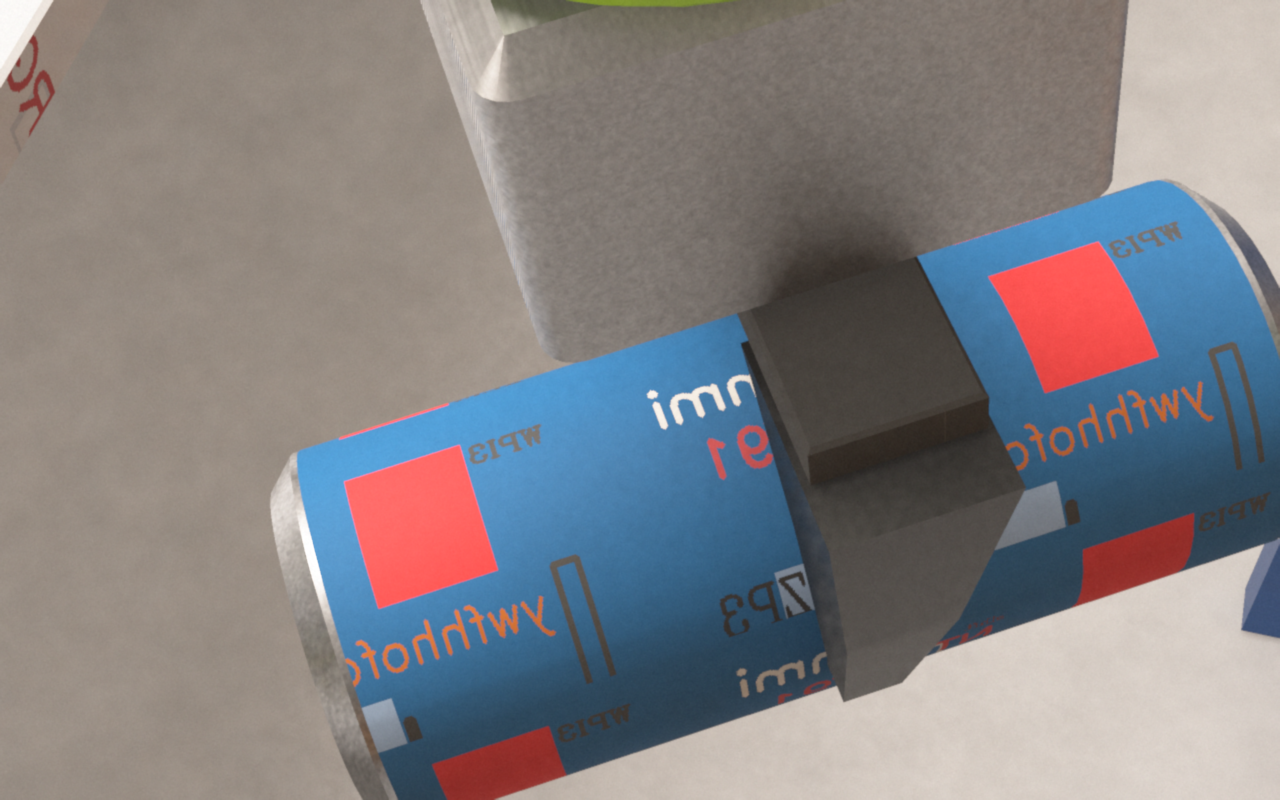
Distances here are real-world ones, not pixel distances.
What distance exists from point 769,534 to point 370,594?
5.0 cm

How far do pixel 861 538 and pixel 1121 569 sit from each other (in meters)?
0.09

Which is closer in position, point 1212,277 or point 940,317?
point 940,317

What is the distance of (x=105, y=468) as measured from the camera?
5.115 feet

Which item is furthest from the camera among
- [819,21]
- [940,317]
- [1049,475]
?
[1049,475]

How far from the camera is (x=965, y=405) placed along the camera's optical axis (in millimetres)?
192

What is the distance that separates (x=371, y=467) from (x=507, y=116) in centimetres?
10.4

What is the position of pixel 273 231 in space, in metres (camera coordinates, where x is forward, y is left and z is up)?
(1.694, 0.303, 0.139)

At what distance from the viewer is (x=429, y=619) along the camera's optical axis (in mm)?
253

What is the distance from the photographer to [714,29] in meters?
0.17

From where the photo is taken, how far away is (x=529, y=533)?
0.838 feet

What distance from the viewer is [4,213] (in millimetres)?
1711

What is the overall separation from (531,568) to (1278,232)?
59.99 inches

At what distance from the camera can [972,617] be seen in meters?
0.27

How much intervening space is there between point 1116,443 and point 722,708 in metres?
0.06

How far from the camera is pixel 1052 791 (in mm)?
1390

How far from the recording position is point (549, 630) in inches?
10.03

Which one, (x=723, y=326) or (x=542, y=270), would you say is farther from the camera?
(x=723, y=326)

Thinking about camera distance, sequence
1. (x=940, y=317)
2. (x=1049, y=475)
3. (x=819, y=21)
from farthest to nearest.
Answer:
(x=1049, y=475) → (x=940, y=317) → (x=819, y=21)

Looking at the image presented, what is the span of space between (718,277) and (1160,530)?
0.10 m

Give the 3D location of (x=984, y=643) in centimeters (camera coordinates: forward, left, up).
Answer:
(145.7, -24.5, -17.3)

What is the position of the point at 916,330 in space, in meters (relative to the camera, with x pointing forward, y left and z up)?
(0.197, -0.027, 0.007)
